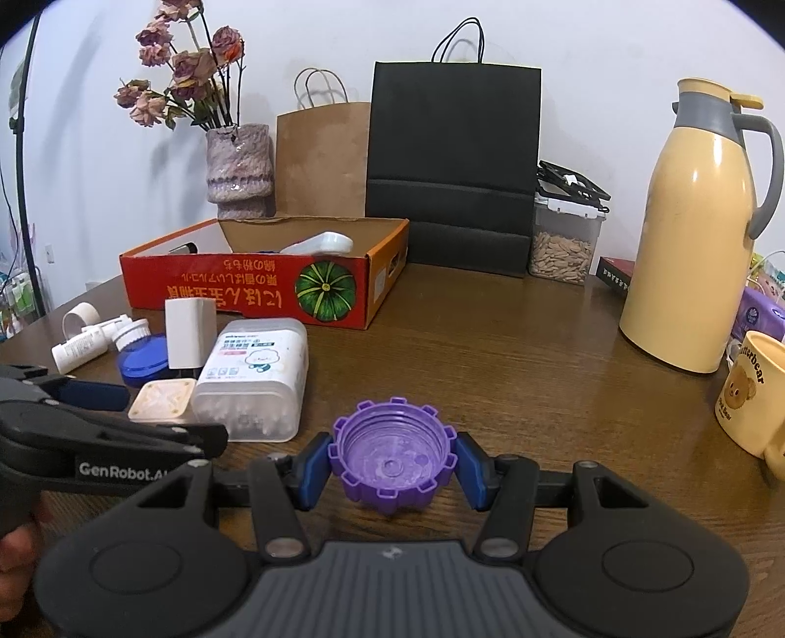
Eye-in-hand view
- camera proximity the cotton-bud box @ x=255, y=373 vs the purple toothed cap @ x=393, y=456: the purple toothed cap
- width of the purple toothed cap @ x=393, y=456 in scene: 5 centimeters
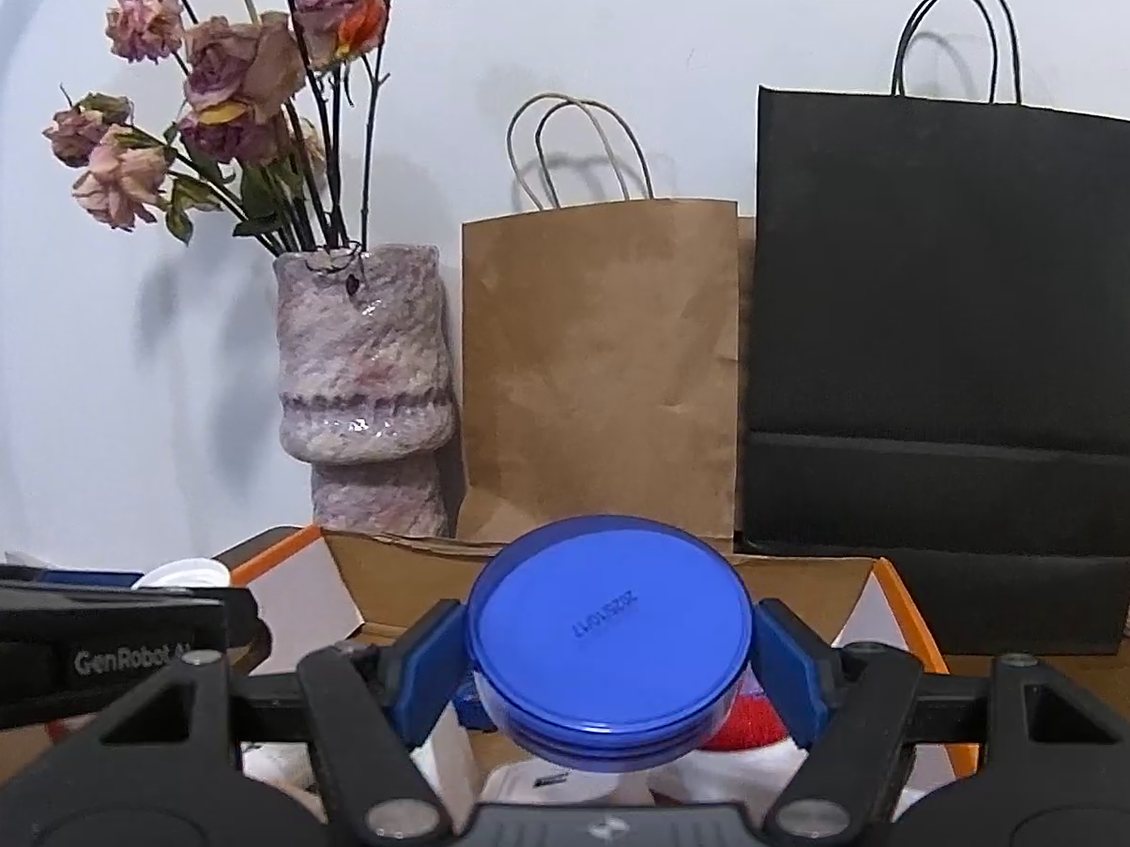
- width of the round blue lid @ x=607, y=636 in scene: 6 centimeters
